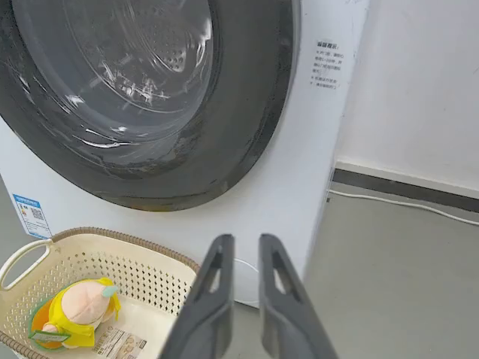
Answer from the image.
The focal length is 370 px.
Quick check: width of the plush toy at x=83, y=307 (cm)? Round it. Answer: roughly 10 centimeters
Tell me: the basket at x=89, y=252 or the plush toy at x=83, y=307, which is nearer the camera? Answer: the plush toy
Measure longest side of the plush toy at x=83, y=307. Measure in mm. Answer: roughly 144 millimeters
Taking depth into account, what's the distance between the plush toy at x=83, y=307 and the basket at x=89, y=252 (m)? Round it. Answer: roughly 0.15 meters
